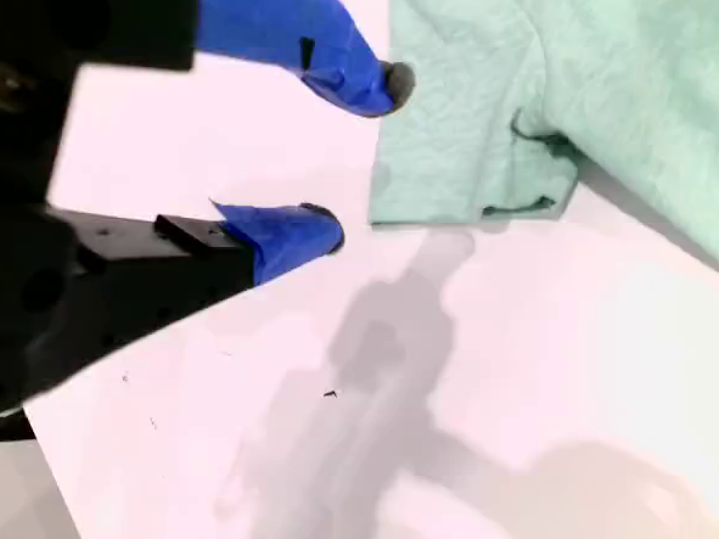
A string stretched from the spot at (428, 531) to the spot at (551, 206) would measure 10.7 cm.
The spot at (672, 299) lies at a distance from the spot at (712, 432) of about 3.2 cm.
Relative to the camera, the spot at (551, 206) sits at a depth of 14.1 cm.
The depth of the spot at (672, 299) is 12.2 cm.
